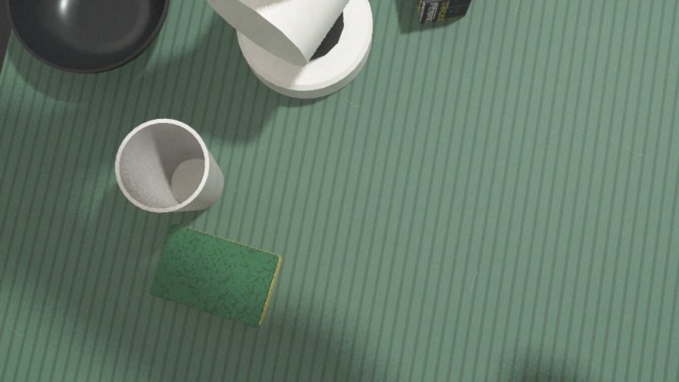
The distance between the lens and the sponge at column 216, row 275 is 0.565 meters.
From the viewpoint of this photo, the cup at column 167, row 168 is 0.585 meters away.
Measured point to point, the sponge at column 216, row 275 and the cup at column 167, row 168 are 0.106 meters apart.
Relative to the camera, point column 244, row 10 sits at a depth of 0.450 meters.
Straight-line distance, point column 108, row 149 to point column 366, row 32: 0.260 meters.
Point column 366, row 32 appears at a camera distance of 0.578 meters.
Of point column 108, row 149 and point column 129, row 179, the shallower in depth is point column 129, row 179.
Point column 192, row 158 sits 0.599 meters from the camera.
